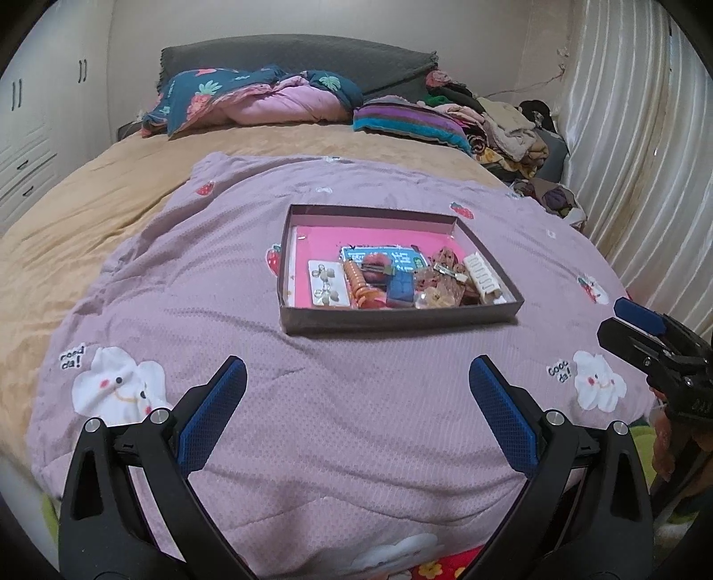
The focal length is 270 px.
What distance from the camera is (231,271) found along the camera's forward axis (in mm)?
330

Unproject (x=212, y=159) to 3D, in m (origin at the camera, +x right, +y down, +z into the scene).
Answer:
(-0.374, -0.326, 0.593)

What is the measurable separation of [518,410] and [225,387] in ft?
0.334

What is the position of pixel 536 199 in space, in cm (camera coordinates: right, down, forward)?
(113.7, -53.9, 139.9)

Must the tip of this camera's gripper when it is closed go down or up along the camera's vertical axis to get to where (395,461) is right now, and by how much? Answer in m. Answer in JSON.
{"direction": "down", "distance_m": 0.109}

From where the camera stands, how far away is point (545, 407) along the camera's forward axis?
237mm

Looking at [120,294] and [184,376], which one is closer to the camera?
[184,376]

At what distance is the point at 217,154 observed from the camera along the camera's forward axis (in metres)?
0.614

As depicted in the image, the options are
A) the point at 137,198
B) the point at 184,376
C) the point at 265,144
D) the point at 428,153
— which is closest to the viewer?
the point at 184,376

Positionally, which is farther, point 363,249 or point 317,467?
point 363,249

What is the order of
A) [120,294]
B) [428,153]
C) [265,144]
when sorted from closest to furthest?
[120,294], [265,144], [428,153]

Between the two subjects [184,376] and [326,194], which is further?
[326,194]

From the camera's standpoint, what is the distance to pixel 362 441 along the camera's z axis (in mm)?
203

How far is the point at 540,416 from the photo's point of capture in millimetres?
64

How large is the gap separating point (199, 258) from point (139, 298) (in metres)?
0.103

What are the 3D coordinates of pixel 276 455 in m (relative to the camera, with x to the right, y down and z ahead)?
(-0.064, 0.136, 0.183)

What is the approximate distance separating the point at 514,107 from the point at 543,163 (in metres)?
0.538

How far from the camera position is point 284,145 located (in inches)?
32.83

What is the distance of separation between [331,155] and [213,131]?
69.4 cm

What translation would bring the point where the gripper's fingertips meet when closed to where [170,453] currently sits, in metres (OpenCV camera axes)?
(-0.048, 0.009, -0.082)

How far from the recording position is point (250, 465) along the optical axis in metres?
0.172

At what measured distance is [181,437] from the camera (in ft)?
0.186

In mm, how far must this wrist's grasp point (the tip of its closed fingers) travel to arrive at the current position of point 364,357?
144

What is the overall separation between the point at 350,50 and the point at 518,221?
1843 mm

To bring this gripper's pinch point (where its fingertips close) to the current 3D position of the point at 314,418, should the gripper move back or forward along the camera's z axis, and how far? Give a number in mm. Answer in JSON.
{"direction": "forward", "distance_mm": 85}

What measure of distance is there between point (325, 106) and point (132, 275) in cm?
121.7

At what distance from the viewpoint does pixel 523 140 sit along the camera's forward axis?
1.442m
